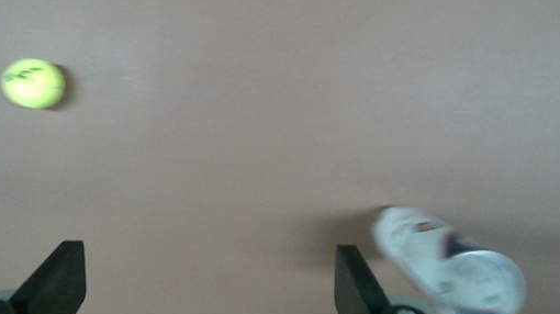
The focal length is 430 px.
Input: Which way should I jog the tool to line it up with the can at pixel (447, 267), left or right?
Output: right
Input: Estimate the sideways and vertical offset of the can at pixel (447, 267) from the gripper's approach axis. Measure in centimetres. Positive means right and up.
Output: 20.8, -10.9
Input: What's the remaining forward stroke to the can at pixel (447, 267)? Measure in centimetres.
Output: 22.5
